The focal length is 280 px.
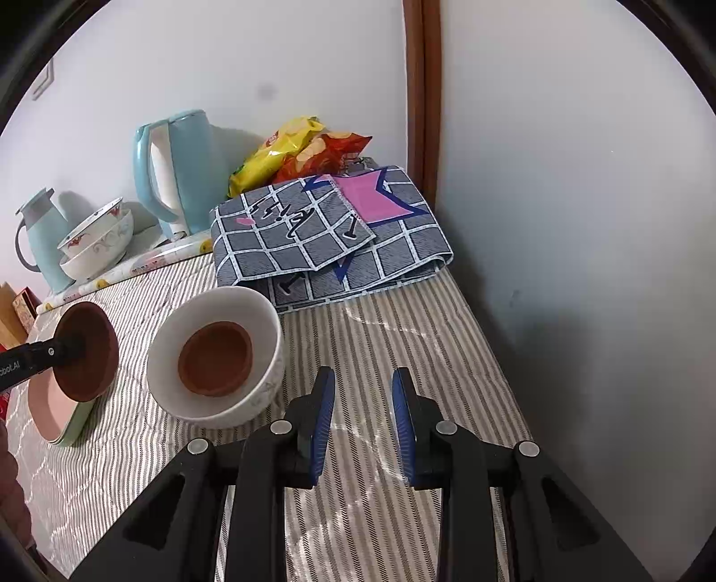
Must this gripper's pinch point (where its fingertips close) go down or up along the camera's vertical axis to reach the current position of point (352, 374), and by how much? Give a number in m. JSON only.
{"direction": "down", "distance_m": 0.022}

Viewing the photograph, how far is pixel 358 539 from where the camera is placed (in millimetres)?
139

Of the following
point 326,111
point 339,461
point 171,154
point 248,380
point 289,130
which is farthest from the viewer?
point 326,111

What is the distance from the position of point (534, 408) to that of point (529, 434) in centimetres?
20.0

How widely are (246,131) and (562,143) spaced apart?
0.501 meters

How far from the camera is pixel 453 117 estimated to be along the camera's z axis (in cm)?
37.4

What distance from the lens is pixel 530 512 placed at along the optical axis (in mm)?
42

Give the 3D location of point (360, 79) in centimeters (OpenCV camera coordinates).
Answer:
(-0.7, -41.8, 38.3)

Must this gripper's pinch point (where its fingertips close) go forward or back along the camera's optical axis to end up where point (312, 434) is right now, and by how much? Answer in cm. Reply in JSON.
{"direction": "back", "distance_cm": 5.3}

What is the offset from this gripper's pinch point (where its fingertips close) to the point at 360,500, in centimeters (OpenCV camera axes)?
(-0.3, 10.1, 3.0)

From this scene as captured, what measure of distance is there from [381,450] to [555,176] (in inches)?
12.46

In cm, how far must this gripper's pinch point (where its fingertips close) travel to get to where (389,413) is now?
9.1

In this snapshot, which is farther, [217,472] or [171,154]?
[171,154]

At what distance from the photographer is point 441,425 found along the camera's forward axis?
7.8cm

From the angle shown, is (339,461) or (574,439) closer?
(339,461)

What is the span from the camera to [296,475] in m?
0.064

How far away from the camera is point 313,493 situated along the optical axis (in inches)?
6.40

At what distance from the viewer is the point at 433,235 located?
10.86 inches

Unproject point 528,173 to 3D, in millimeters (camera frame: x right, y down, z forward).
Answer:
(199, -159, 263)

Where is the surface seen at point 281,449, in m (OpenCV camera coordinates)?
(-0.024, 0.042, 0.070)

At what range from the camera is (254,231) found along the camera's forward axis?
0.294 meters

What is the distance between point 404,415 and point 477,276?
422mm

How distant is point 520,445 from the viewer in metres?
0.065

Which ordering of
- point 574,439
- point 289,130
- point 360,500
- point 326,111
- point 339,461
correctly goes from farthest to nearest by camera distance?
point 326,111
point 289,130
point 574,439
point 339,461
point 360,500

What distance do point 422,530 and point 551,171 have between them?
0.355m

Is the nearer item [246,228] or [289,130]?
[246,228]

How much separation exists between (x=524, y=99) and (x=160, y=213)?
19.23 inches
